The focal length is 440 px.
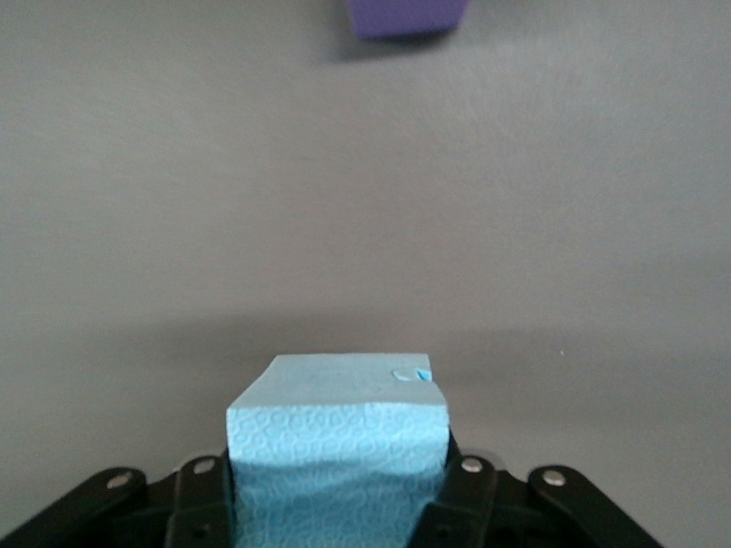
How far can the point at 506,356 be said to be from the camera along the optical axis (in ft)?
0.933

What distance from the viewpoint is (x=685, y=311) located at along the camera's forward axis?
27.7 centimetres

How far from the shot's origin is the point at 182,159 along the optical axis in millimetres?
269

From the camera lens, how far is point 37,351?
0.955ft

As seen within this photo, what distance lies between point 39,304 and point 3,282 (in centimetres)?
2.6

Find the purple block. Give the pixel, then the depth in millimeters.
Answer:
[406, 17], 237 millimeters

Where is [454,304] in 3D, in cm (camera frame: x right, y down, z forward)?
(5.4, 1.8, 27.9)

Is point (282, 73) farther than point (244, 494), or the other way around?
point (282, 73)

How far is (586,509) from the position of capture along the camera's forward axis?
0.095m

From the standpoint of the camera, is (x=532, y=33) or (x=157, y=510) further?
(x=532, y=33)

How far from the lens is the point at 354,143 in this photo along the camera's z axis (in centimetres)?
26.5

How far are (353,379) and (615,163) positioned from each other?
21.5 centimetres

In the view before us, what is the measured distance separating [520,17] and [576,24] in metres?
0.032

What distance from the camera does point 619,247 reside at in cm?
27.1

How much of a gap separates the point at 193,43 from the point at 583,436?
348mm

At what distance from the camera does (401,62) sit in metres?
0.257

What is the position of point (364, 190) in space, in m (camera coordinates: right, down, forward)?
(-0.002, -0.052, 0.269)

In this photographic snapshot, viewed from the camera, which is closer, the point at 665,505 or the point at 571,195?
the point at 571,195
